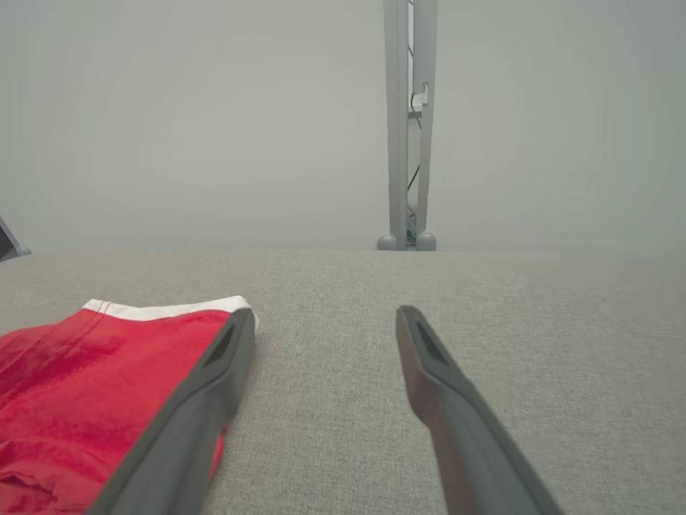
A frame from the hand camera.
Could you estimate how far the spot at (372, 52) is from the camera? 56.6 centimetres
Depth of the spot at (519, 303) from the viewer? 31.4 centimetres
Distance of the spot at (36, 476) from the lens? 14.8 centimetres
